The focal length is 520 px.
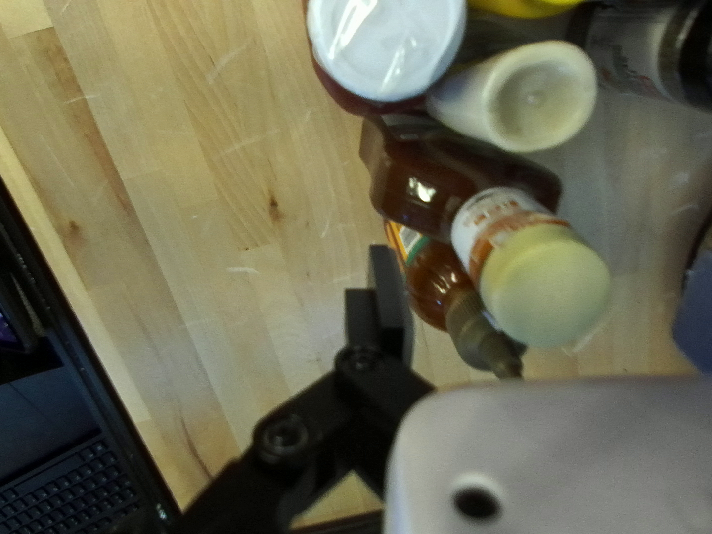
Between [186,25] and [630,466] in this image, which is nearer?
[630,466]

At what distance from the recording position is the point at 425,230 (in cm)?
22.1

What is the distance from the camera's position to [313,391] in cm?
10.5

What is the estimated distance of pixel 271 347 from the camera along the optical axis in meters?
0.39

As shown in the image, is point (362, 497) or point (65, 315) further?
point (362, 497)

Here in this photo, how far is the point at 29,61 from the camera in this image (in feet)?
0.97

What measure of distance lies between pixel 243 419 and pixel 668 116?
1.228 ft

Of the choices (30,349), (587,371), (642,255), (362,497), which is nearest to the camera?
(30,349)

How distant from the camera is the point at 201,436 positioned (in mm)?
425

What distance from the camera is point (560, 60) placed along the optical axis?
0.622 ft

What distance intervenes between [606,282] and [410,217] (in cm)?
8.8

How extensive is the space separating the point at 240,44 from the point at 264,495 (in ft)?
0.92

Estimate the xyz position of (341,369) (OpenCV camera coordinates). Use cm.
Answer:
(-0.3, 2.0, 10.3)

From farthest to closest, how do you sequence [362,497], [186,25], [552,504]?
1. [362,497]
2. [186,25]
3. [552,504]

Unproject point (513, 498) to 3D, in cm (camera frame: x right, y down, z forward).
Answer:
(1.9, 2.9, 6.6)

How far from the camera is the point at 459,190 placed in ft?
0.67

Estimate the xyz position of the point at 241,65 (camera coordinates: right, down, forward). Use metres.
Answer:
(-0.069, -0.121, 0.307)

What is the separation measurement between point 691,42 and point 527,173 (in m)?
0.08

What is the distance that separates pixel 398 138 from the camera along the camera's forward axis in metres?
0.24

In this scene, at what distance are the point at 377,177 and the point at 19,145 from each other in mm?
237

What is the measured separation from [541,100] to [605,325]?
0.27m

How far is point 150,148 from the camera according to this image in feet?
1.06

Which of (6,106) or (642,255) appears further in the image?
(642,255)
